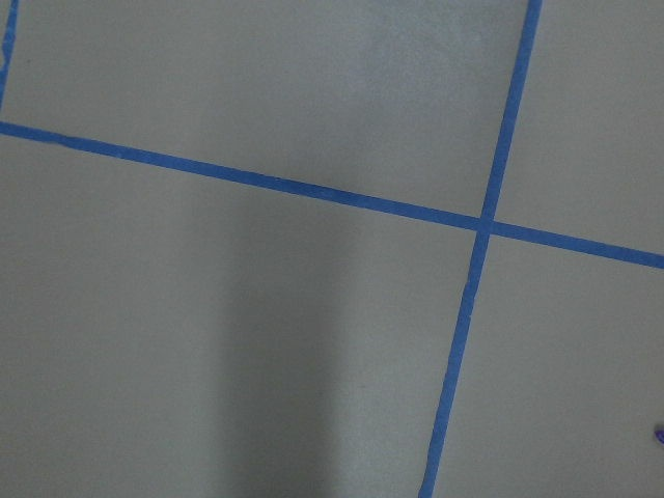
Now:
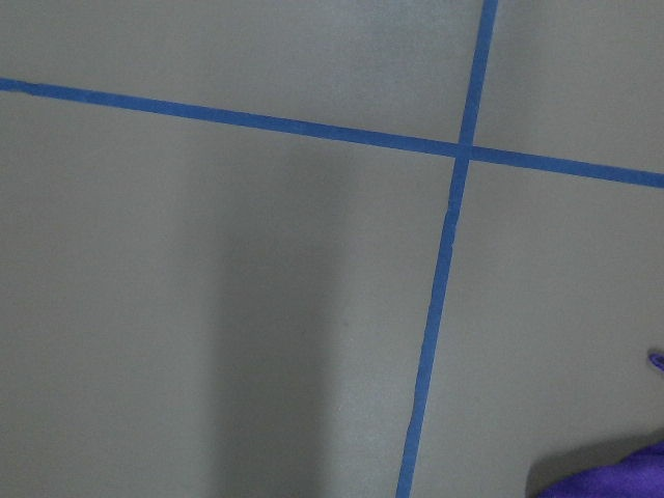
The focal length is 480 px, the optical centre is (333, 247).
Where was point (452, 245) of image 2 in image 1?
[470, 315]
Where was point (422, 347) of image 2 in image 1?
[437, 412]
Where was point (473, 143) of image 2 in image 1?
[495, 219]
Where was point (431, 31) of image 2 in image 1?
[458, 108]
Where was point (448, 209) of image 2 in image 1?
[468, 280]
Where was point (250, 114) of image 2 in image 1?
[279, 178]
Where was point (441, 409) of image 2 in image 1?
[452, 474]
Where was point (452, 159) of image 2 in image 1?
[473, 232]
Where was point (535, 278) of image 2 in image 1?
[549, 352]
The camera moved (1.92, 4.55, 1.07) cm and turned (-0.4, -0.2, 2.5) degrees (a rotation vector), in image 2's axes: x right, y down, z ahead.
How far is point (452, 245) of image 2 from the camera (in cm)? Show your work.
In image 1: (470, 315)
Lens distortion: small
Without the rotation = (470, 315) rotated by (0.4, 0.2, -2.5) degrees = (474, 306)
Parallax in y = 306 − 245 = 61 px
Pixels from centre = 306 − 247 = 59 px
Depth = (focal length × move down − pixels from centre × move ahead) / parallax = (480 × 4.55 − 59 × 1.07) / 61 = (2184 − 63.13) / 61 = 2120.87 / 61 = 34.8 cm
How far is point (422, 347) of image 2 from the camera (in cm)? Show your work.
In image 1: (437, 412)
Lens distortion: small
Without the rotation = (437, 412) rotated by (0.4, 0.2, -2.5) degrees = (446, 404)
Parallax in y = 404 − 347 = 57 px
Pixels from centre = 404 − 247 = 157 px
Depth = (focal length × move down − pixels from centre × move ahead) / parallax = (480 × 4.55 − 157 × 1.07) / 57 = (2184 − 167.99) / 57 = 2016.01 / 57 = 35.4 cm
